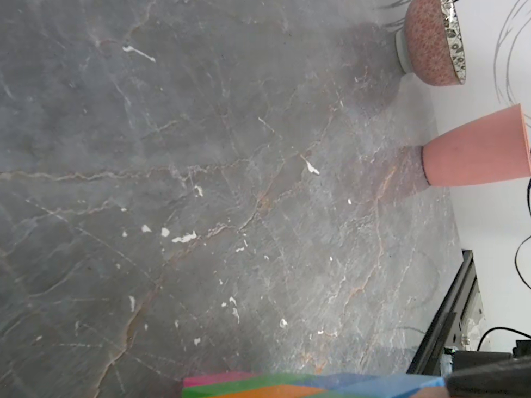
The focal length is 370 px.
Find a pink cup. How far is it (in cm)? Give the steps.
Position in the image: (474, 155)
Opposite edges: (470, 122), (480, 184)
Size in pixels = √((480 - 470)² + (184 - 122)²) = 63 px
Physical size ≈ 6.9 cm
Distance = focal length × physical size / size in pixels = 370 × 6.9 / 63 = 40.5 cm
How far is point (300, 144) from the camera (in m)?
0.241
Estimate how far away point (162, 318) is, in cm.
14.3
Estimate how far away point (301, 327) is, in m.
0.215
